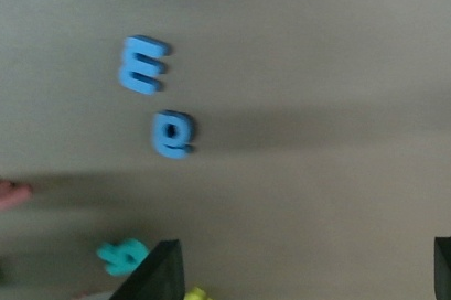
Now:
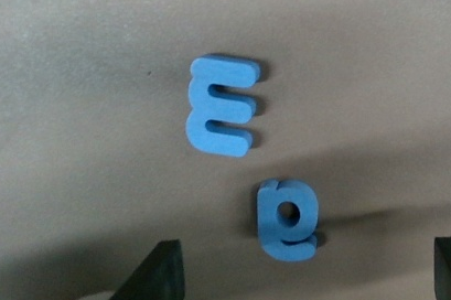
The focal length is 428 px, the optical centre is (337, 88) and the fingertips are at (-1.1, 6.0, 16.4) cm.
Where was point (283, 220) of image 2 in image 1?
[167, 134]
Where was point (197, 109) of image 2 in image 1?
[125, 64]
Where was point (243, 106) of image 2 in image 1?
[154, 67]
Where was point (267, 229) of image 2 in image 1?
[156, 137]
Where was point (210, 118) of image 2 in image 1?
[132, 70]
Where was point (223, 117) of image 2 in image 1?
[140, 71]
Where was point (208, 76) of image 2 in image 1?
[134, 48]
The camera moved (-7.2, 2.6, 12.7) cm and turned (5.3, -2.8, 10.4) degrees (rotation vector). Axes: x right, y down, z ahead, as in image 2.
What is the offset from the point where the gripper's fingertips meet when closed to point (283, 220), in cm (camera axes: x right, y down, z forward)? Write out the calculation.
In image 1: (167, 134)
Lens distortion: small
Corrected for the turn = (167, 134) rotated by (-5.3, 2.8, -10.4) degrees = (203, 201)
Parallax in x = 203 − 283 = -80 px
Pixels from centre = 203 − 337 = -134 px
Depth = (focal length × move right − pixels from centre × move ahead) / parallax = (428 × (-7.2) − (-134) × 12.7) / (-80) = (-3081.6 − (-1701.8)) / (-80) = -1379.8 / (-80) = 17.2 cm
Right of the camera = (x − centre x) × depth / focal length = (283 − 337) × 17.2 / 428 = -2.2 cm
Down from the camera = (y − centre y) × depth / focal length = (220 − 88) × 17.2 / 428 = 5.3 cm
From the fingertips = (right, down, depth) − fingertips = (-2.2, 5.3, 17.2) − (-1.1, 6.0, 16.4) = (-1.1, -0.7, 0.8) cm
Between the fingers? maybe
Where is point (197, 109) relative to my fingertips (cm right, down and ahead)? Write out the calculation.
In image 1: (125, 64)
Lens distortion: too large to triangulate
Estimated depth ≈ 15.5 cm
Right of the camera = (x − centre x) × depth / focal length = (197 − 337) × 15.5 / 428 = -5.1 cm
Down from the camera = (y − centre y) × depth / focal length = (109 − 88) × 15.5 / 428 = 0.8 cm
From the fingertips = (right, down, depth) − fingertips = (-5.1, 0.8, 15.5) − (-1.1, 6.0, 16.4) = (-4.0, -5.2, -0.9) cm
Between the fingers? no
